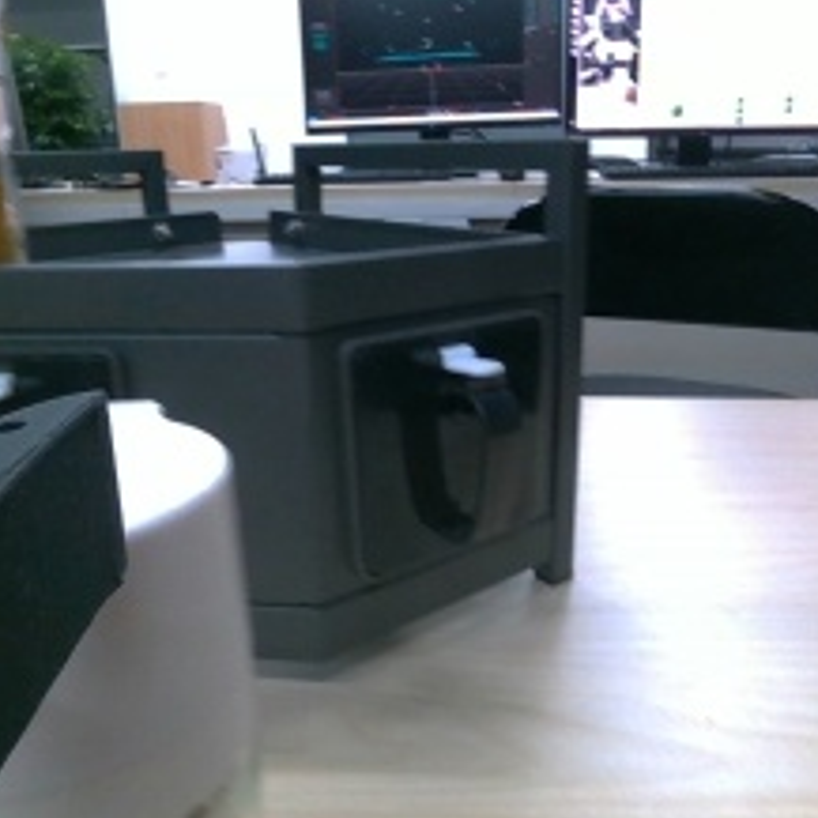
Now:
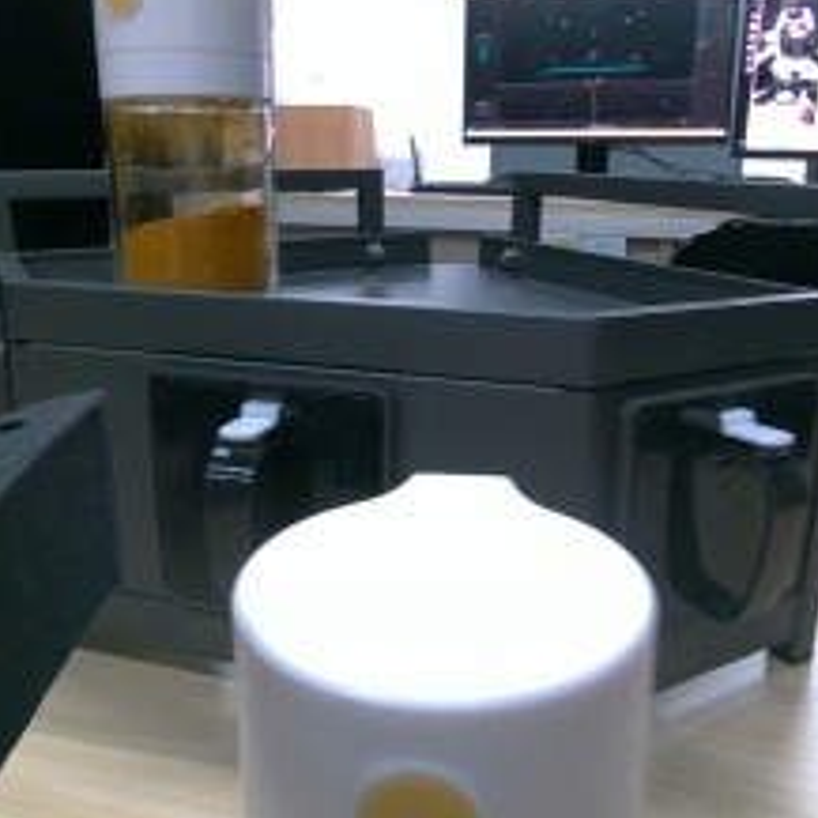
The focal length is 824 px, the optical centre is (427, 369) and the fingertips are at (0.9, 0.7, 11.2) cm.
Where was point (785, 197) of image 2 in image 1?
[523, 154]
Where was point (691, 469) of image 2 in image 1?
[432, 409]
